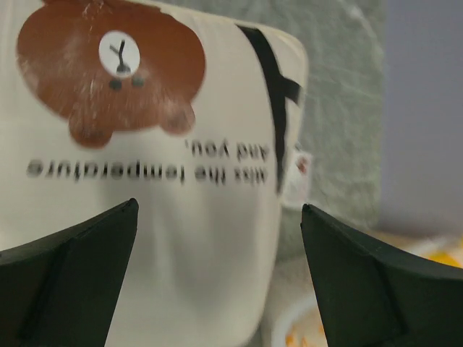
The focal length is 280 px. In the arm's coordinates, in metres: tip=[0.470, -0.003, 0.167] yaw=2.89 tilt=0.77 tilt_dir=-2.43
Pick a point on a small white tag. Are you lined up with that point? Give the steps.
Small white tag: at (296, 170)
Spot straight below the gripper: (190, 186)
Gap right in the picture ~ 0.168 m
Gap up in the picture ~ -0.029 m (measured parallel to the ground, though from here the point appears above the landing spot)
Picture right, in the arm's axes = (cos(yaw), sin(yaw)) = (cos(2.89), sin(2.89)) = (-0.969, 0.249)
Picture up, in the arm's axes = (-sin(yaw), cos(yaw)) = (-0.249, -0.969)
Move = gap right * picture right + gap up * picture up = 0.168 * (-0.969, 0.249) + (-0.029) * (-0.249, -0.969) = (-0.156, 0.070) m
New position = tip + move = (0.470, -0.003) + (-0.156, 0.070) = (0.314, 0.067) m
Length of the move = sqrt((-0.156)**2 + 0.070**2) = 0.171 m
Lined up (within 0.02 m)? 0.171 >= 0.02, so no
